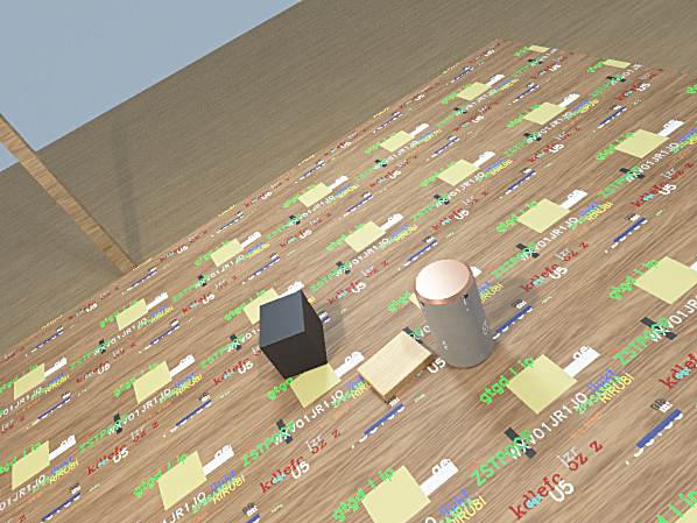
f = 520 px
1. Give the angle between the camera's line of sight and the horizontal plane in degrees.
around 38°
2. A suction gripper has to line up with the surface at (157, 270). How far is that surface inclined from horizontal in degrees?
around 0°
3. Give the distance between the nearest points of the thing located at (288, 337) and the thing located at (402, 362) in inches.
around 2.2 inches
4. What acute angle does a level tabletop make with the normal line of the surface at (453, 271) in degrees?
around 90°
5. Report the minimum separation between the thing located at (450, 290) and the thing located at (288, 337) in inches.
around 6.0 inches
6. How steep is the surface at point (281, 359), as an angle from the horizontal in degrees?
around 90°
